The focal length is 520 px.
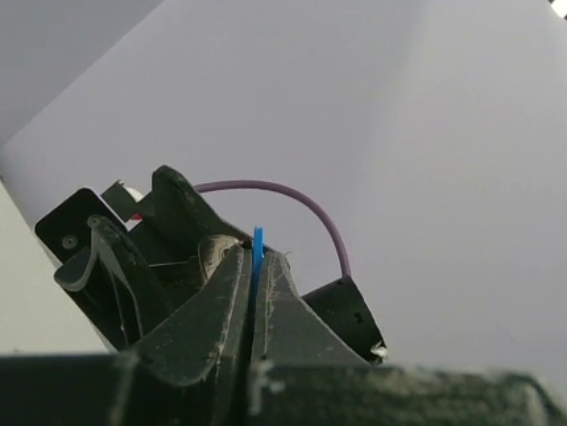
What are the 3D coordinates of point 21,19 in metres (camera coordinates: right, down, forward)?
(-0.397, -0.294, 0.766)

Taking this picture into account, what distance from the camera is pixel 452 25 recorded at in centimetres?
83.7

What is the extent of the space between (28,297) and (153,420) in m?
0.86

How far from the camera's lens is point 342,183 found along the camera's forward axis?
865 millimetres

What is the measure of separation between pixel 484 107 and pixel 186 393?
866 mm

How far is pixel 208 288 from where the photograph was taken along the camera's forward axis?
0.360 feet

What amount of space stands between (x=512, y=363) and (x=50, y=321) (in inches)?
28.40

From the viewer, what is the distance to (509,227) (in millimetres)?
808

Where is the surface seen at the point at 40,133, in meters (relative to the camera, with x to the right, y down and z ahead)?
(-0.473, -0.154, 0.991)

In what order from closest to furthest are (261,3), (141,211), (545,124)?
1. (141,211)
2. (545,124)
3. (261,3)

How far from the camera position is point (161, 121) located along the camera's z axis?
938 millimetres

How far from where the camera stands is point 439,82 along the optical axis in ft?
2.75

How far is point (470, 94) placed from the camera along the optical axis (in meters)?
0.83

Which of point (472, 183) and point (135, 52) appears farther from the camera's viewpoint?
point (135, 52)

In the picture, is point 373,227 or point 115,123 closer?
point 373,227

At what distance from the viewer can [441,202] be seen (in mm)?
831

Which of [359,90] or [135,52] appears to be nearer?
[359,90]

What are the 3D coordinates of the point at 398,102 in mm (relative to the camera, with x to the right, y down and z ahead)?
(189, -182, 851)

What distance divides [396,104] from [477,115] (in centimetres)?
12.9

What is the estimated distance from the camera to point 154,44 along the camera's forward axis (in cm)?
94.7

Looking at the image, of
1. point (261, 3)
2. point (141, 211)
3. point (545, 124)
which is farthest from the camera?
point (261, 3)

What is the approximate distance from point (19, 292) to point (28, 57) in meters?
0.38

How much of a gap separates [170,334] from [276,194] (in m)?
0.81
